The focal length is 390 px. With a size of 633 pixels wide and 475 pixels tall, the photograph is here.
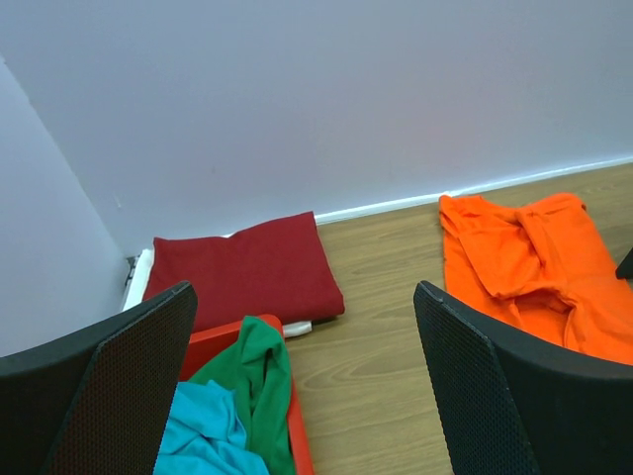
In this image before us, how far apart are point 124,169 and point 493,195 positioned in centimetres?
63.6

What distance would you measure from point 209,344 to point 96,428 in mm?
359

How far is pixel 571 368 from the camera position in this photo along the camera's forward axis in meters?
0.07

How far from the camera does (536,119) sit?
0.67 metres

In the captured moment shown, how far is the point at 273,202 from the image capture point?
2.295 feet

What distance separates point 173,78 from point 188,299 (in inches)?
19.80

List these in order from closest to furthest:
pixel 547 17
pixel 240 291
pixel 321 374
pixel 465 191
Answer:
pixel 321 374
pixel 240 291
pixel 547 17
pixel 465 191

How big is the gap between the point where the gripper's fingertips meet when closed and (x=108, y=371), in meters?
0.07

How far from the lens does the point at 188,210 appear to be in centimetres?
68.6

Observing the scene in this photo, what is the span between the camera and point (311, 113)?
608 mm

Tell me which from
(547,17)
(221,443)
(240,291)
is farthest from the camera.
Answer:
(547,17)

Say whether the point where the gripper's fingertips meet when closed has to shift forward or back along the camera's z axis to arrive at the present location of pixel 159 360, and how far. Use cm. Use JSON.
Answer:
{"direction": "back", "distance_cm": 3.3}

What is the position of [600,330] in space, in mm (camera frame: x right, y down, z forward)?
(335, 104, 456)

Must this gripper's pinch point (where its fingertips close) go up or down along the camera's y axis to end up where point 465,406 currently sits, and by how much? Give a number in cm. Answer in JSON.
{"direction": "down", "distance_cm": 2.4}

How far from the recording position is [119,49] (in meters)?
0.51

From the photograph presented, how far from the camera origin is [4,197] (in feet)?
1.49

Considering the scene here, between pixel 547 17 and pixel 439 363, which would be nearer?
pixel 439 363

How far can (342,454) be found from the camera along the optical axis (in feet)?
1.28

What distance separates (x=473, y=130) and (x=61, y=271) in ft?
2.24

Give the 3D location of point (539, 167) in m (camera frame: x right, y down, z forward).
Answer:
(0.422, -0.142, 0.735)

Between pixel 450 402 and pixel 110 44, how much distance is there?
59.4cm

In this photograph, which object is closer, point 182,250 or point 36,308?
point 36,308

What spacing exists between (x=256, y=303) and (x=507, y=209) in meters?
0.44

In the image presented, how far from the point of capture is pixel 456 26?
0.56 m

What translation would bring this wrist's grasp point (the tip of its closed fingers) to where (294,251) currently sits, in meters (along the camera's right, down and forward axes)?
(-0.031, -0.004, 0.433)

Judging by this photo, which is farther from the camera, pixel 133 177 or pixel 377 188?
pixel 377 188

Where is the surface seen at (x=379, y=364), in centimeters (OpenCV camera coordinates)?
(7.2, 14.7, 46.4)
